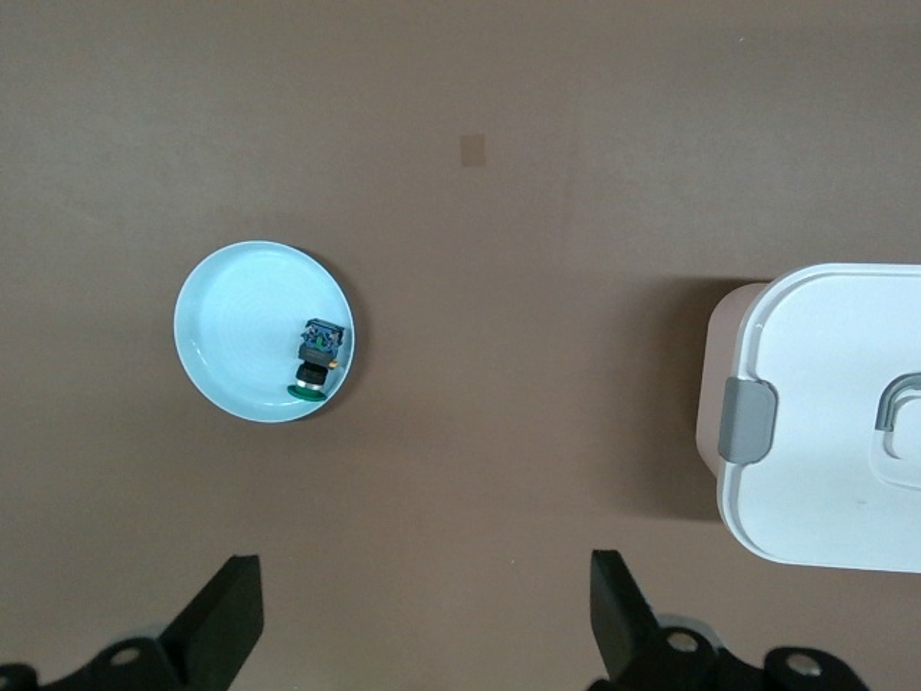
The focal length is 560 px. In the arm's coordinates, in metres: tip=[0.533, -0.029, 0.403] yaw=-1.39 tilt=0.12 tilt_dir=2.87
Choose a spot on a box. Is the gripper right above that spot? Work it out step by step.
Box: pixel (829, 418)
Spot straight below the gripper: (476, 333)
Gap right in the picture ~ 0.270 m
Gap up in the picture ~ -0.044 m
Picture right, in the arm's axes = (cos(yaw), sin(yaw)) = (cos(-1.39), sin(-1.39)) = (0.180, -0.984)
Picture up, in the arm's axes = (-sin(yaw), cos(yaw)) = (0.984, 0.180)
Move = gap right * picture right + gap up * picture up = 0.270 * (0.180, -0.984) + (-0.044) * (0.984, 0.180) = (0.005, -0.274) m
Target = tip + move = (0.533, -0.029) + (0.005, -0.274) = (0.538, -0.303) m
Length of the move = sqrt(0.005**2 + (-0.274)**2) = 0.274 m
Lined up (within 0.02 m)? 0.274 >= 0.02, so no
